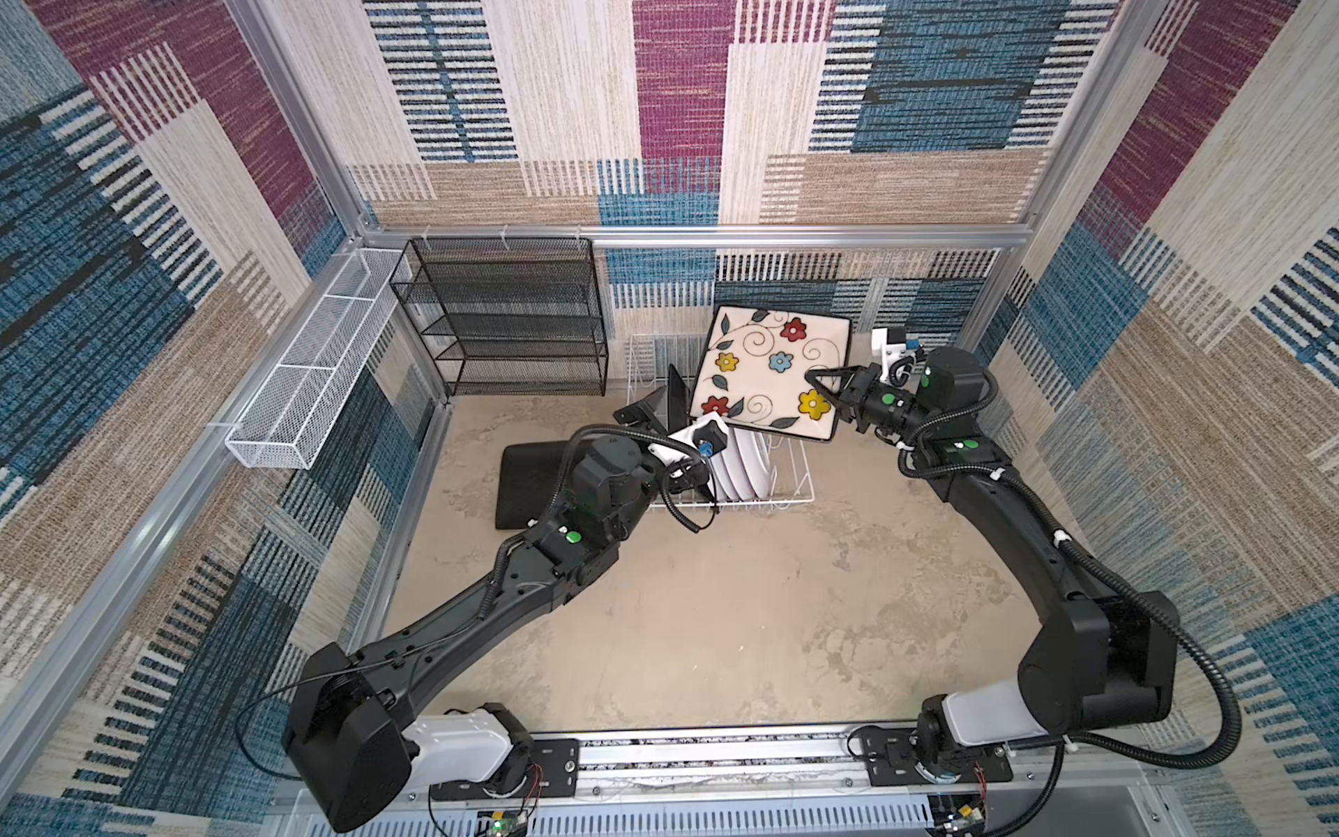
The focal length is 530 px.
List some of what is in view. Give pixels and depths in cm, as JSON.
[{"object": "black mesh shelf rack", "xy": [505, 316], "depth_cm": 111.7}]
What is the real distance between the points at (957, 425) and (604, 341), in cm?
72.7
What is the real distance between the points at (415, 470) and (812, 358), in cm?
86.6
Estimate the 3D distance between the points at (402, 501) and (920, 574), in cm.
101.6
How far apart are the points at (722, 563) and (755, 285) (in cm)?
55.8
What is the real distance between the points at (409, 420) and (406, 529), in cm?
24.2
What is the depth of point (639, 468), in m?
0.533
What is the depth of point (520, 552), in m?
0.534
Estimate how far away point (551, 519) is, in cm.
57.1
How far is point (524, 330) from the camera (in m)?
1.150
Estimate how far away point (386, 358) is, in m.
1.049
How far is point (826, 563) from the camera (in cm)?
94.8
